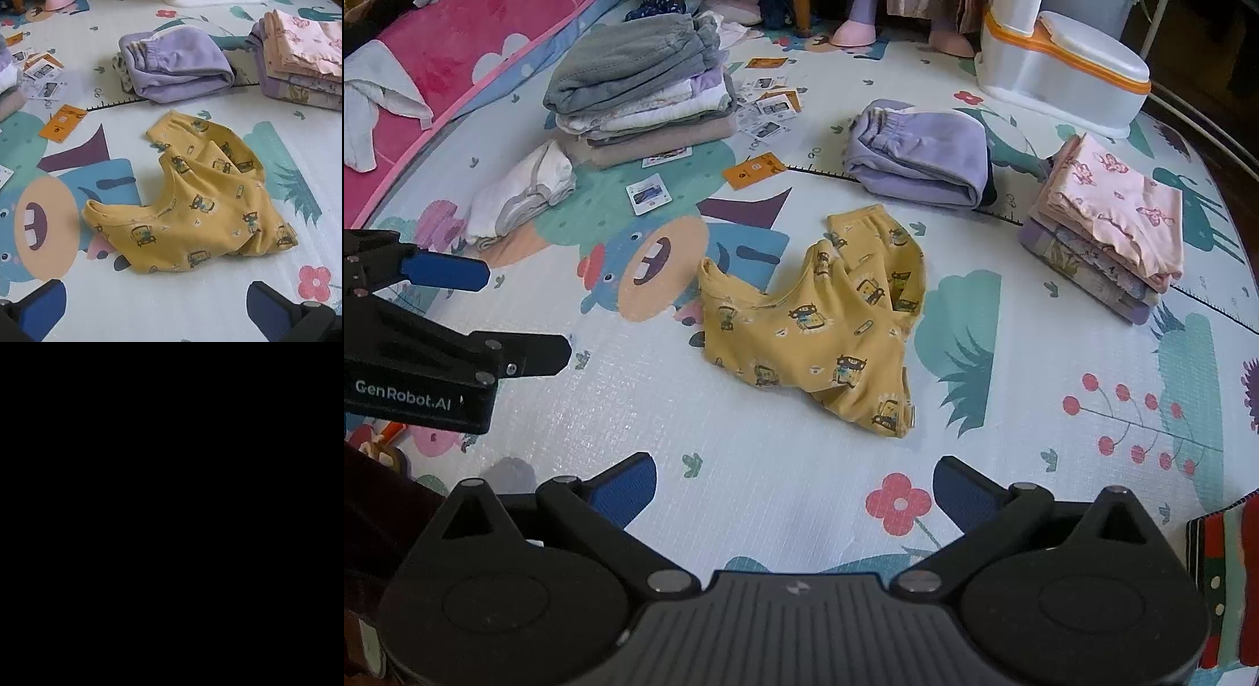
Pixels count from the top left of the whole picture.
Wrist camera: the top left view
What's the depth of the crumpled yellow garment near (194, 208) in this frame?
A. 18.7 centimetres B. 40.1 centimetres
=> B. 40.1 centimetres
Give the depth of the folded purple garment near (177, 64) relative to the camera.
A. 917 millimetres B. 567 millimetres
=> B. 567 millimetres
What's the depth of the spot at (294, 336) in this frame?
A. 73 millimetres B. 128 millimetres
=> A. 73 millimetres
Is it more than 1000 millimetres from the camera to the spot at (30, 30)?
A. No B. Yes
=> A. No
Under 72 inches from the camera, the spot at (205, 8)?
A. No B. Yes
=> B. Yes
